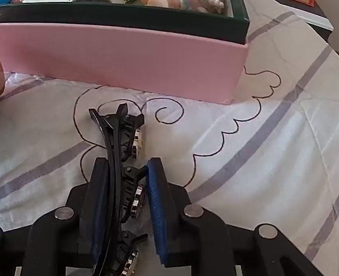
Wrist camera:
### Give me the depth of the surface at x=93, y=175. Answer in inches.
3.8

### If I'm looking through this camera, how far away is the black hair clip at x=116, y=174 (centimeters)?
11.0

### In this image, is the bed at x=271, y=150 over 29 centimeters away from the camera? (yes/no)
No.

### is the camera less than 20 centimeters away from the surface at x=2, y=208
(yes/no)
Yes.

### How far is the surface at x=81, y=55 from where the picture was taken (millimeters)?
134

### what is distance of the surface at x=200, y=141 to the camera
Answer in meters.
0.135

